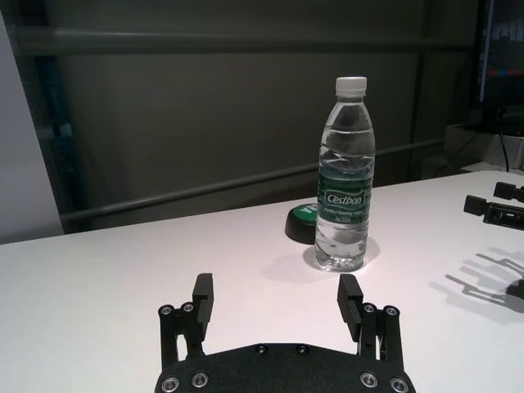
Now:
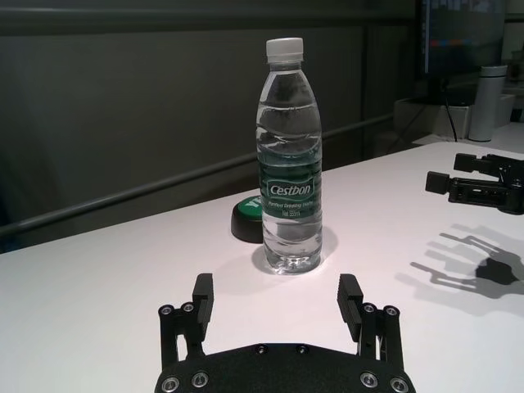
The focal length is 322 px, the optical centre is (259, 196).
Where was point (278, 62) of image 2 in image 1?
[345, 96]
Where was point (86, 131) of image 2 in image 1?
[158, 134]
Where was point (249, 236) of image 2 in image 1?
[301, 237]
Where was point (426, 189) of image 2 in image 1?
[465, 210]
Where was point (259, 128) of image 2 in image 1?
[322, 147]
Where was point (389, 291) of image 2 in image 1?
[422, 295]
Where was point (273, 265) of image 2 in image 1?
[322, 263]
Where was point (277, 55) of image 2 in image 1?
[344, 90]
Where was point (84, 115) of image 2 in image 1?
[158, 120]
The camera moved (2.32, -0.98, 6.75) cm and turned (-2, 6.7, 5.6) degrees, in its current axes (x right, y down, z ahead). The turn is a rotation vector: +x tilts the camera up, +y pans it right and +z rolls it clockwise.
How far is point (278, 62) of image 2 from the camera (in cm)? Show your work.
Match in image 1: (345, 96)
Lens distortion: small
With the camera's turn undone = (345, 96) rotated by (2, -6.7, -5.6) degrees = (296, 80)
Disparity in x = 296 - 278 = 18 px
Pixels from centre = 296 - 259 = 37 px
Depth = (focal length * move right - pixels from centre * move ahead) / disparity = (322 * 2.32 - 37 * 6.75) / 18 = (747.04 - 249.75) / 18 = 497.29 / 18 = 27.6 cm
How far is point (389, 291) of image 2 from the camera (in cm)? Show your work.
Match in image 1: (422, 295)
Lens distortion: small
With the camera's turn undone = (422, 295) rotated by (2, -6.7, -5.6) degrees = (384, 265)
Disparity in y = 265 - 291 = -26 px
Pixels from centre = 265 - 196 = 69 px
Depth = (focal length * move down - pixels from centre * move ahead) / disparity = (322 * (-0.98) - 69 * 6.75) / (-26) = (-315.56 - 465.75) / (-26) = -781.31 / (-26) = 30.1 cm
